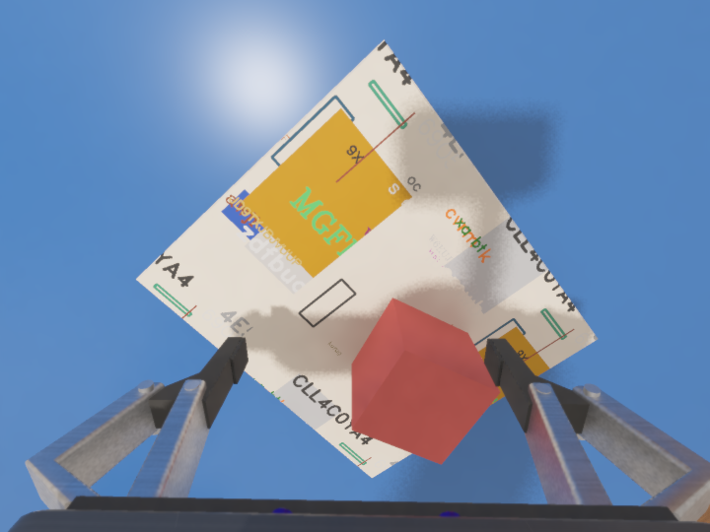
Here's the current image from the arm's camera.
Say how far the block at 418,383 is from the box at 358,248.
About 6.8 cm.

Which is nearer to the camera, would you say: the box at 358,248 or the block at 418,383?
The block.

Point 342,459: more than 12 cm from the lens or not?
Yes.

